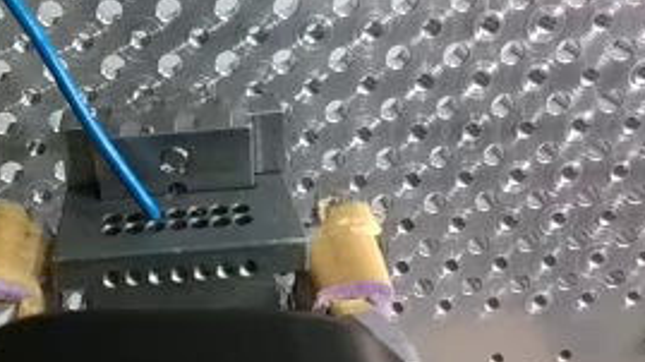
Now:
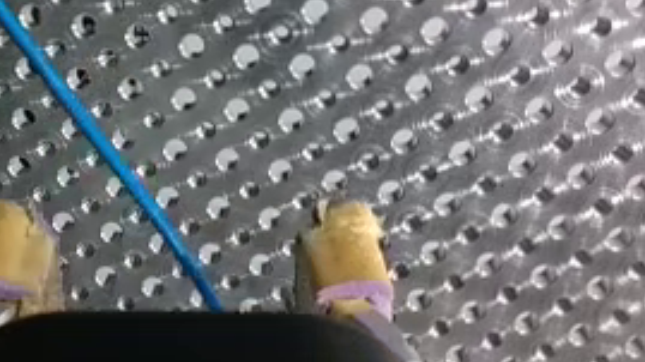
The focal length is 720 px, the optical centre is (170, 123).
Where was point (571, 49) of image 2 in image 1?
out of view
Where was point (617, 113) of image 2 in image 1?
out of view
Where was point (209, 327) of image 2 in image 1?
on the gripper
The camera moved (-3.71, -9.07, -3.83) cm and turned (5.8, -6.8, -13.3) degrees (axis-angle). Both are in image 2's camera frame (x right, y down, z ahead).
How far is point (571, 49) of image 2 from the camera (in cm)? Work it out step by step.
Match in image 1: out of view, so can't triangulate
Depth by eye ≈ 23.7 cm
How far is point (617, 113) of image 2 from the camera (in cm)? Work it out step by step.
Match in image 1: out of view, so can't triangulate
Depth by eye ≈ 24.0 cm
